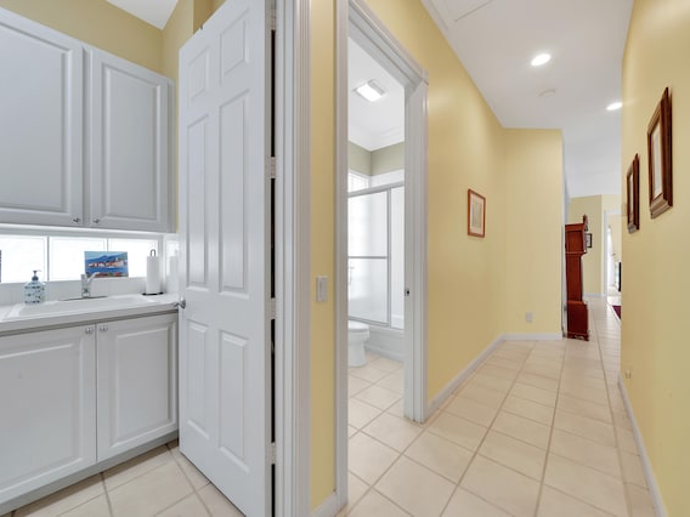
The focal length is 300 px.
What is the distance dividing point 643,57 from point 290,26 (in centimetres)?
210

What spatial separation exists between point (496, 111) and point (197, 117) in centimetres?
344

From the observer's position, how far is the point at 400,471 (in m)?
1.58

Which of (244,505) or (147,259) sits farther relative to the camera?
(147,259)

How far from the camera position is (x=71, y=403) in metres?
1.34

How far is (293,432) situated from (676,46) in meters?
2.18

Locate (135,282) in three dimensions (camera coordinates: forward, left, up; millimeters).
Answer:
(2091, 1538, -174)

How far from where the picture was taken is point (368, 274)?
378 cm

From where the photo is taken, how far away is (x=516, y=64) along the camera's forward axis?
2.70 metres

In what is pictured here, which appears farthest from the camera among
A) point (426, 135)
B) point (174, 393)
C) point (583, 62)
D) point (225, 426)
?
point (583, 62)

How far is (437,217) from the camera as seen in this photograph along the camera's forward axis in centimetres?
225

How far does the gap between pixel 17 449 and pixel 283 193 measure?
160 centimetres

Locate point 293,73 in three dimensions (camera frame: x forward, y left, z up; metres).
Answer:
(1.11, 0.20, 0.70)

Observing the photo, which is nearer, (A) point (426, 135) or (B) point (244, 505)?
(B) point (244, 505)

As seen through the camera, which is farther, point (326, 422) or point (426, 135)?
point (426, 135)

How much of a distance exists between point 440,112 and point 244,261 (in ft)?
6.36

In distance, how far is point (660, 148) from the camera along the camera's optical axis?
1384 millimetres

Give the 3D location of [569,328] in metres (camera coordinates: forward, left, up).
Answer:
(4.22, -3.07, -0.96)

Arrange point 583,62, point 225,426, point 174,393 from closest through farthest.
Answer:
1. point 225,426
2. point 174,393
3. point 583,62

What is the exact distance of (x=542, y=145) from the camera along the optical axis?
13.4ft

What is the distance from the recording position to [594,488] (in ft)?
4.96

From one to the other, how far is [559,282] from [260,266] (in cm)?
436

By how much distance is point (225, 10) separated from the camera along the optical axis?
1.33m
